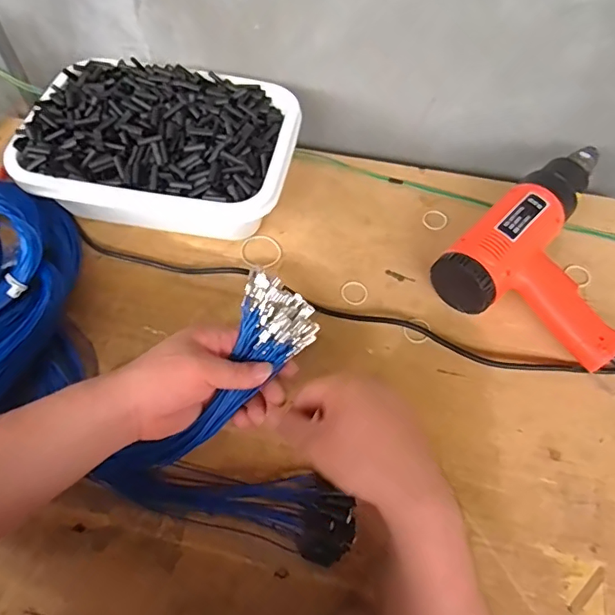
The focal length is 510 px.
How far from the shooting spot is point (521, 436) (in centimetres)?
48.5

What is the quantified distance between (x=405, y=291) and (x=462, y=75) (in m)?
0.28

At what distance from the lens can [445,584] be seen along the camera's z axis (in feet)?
1.04

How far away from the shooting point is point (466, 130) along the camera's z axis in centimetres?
68.0

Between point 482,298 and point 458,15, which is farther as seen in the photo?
point 458,15

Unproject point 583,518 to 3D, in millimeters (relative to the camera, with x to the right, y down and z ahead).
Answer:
(245, 188, 446)

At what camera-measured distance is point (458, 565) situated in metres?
0.32

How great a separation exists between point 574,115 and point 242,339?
507 mm

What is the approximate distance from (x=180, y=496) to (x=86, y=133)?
0.39 m

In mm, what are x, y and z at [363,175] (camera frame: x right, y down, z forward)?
(72, -169, 662)

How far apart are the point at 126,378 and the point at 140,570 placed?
0.538 feet

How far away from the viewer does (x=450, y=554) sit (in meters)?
0.32

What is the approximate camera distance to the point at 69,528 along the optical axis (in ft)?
1.45

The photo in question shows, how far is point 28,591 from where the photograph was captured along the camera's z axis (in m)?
0.41

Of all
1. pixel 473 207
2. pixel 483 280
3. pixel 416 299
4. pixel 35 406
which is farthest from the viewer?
pixel 473 207

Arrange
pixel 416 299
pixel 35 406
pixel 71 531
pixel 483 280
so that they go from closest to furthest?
pixel 35 406 → pixel 71 531 → pixel 483 280 → pixel 416 299

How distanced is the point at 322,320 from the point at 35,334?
0.28 metres

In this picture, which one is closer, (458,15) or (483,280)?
(483,280)

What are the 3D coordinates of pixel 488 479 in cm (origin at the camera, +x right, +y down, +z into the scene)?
(16.7, 15.8, 46.3)

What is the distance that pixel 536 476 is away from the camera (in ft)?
1.53

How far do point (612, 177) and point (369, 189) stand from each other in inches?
13.42

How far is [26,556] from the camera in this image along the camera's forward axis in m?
0.43
